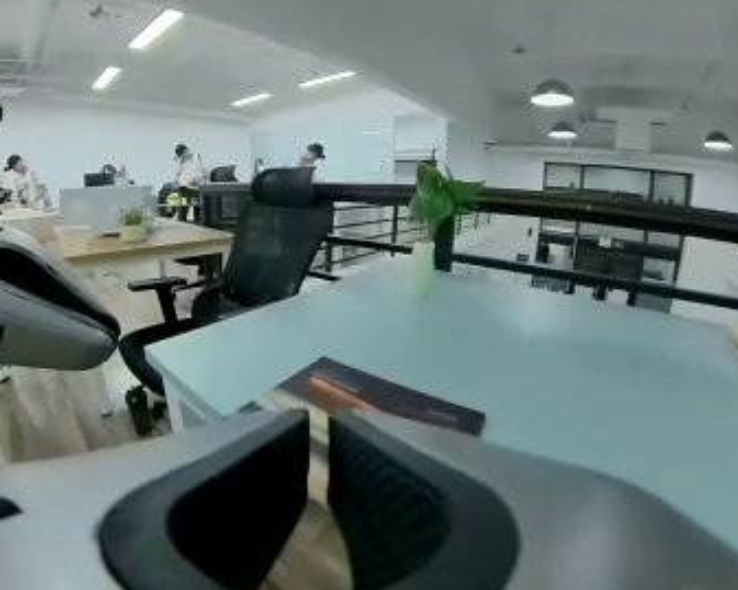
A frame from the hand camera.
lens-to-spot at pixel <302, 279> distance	1.17 m
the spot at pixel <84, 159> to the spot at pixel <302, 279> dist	6.11 m
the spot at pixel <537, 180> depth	6.32 m
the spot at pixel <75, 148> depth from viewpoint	4.06 m
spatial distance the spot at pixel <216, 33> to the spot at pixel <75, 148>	3.34 m
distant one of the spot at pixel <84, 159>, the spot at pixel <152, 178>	the spot at pixel <152, 178>
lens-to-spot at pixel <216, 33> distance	3.42 m
